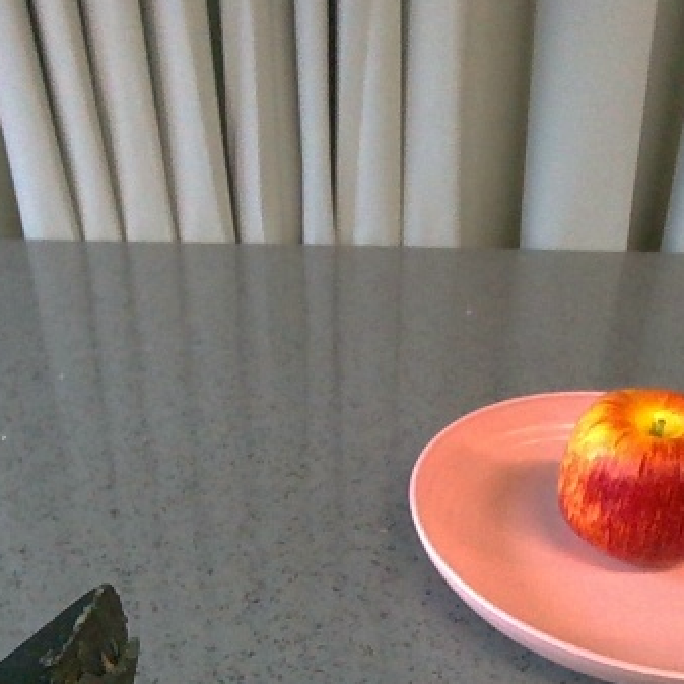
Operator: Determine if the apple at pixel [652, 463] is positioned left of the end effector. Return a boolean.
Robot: false
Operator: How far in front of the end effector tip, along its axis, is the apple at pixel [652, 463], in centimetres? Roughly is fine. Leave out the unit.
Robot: 18
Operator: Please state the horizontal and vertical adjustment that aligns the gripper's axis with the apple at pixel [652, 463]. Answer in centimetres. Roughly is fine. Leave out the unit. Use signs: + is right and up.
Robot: 9, -9
